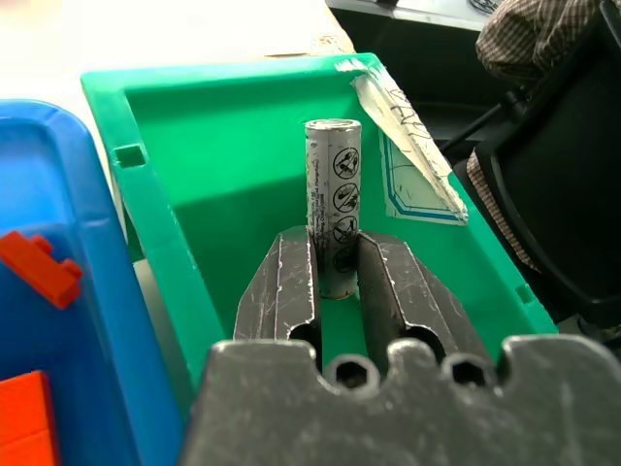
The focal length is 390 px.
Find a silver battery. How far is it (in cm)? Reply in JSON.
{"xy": [333, 140], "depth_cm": 9.4}
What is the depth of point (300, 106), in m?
0.18
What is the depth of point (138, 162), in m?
0.12
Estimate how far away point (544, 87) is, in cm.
69.1
